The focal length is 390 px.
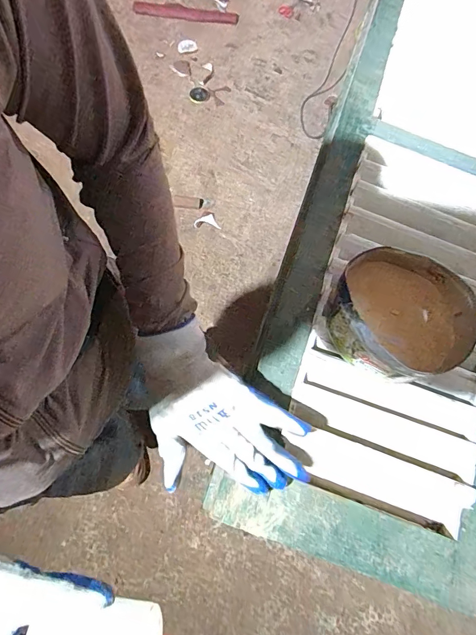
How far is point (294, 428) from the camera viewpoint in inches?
15.75

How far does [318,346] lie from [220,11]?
6.533ft

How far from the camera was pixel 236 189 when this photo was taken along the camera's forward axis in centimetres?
152.4

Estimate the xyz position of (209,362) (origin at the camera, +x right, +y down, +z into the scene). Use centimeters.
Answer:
(-3.0, 4.6, 39.9)

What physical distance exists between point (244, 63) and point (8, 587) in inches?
78.29

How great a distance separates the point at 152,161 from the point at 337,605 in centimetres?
125.4

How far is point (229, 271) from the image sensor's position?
56.18 inches

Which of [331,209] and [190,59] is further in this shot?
[190,59]

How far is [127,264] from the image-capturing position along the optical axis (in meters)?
0.361

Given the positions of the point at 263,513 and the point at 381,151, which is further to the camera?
the point at 381,151

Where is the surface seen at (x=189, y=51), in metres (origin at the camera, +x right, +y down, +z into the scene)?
(-0.225, -1.215, 1.730)

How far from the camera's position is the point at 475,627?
1.157 metres

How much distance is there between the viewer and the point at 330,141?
57.4 centimetres

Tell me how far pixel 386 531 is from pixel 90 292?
387mm

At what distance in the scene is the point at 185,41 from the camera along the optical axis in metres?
1.737

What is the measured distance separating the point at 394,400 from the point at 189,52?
1.864 metres

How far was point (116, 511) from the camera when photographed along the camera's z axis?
1.154 m

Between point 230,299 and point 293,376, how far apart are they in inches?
37.75

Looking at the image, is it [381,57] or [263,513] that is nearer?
[263,513]

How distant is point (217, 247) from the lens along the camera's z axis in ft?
4.749

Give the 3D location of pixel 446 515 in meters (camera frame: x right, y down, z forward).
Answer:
(0.229, 0.218, 0.441)

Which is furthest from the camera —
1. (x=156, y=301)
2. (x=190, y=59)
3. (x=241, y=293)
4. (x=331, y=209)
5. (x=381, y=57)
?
(x=190, y=59)

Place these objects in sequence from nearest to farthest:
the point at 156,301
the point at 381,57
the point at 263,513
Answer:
the point at 156,301, the point at 263,513, the point at 381,57
